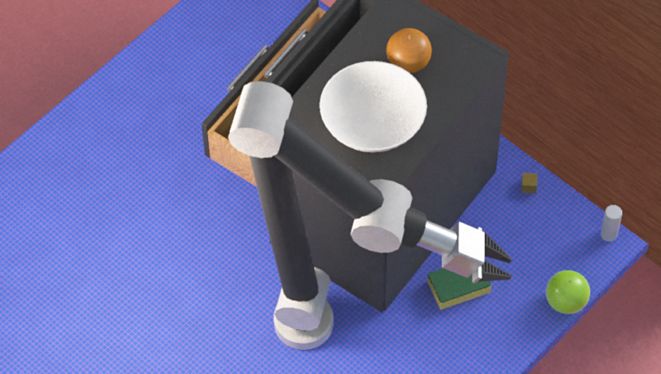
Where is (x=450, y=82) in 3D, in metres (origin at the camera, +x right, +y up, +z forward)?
(0.218, 0.190, 3.911)

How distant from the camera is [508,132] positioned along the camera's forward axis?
5.087 meters

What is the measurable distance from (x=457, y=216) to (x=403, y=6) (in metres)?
0.463

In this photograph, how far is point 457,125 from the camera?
3898 millimetres

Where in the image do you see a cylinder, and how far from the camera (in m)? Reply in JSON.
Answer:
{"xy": [611, 223], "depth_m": 4.139}

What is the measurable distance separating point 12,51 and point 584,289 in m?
1.869

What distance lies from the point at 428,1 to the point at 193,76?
76.2cm

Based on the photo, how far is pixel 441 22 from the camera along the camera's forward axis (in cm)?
398.2

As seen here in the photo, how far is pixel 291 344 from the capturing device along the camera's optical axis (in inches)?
160.16

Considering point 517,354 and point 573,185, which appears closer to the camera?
point 517,354

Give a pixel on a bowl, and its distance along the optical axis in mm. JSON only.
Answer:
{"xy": [372, 106], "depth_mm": 3881}

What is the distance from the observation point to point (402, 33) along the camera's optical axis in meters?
3.882

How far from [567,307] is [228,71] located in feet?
2.892

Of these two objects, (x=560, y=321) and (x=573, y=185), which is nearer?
(x=560, y=321)

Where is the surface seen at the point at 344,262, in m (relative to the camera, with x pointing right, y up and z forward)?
(0.026, -0.142, 4.058)

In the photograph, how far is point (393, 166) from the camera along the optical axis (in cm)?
381.9

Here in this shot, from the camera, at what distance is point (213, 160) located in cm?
413.5

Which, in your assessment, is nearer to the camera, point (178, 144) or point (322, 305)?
point (322, 305)

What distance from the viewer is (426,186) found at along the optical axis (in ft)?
12.889
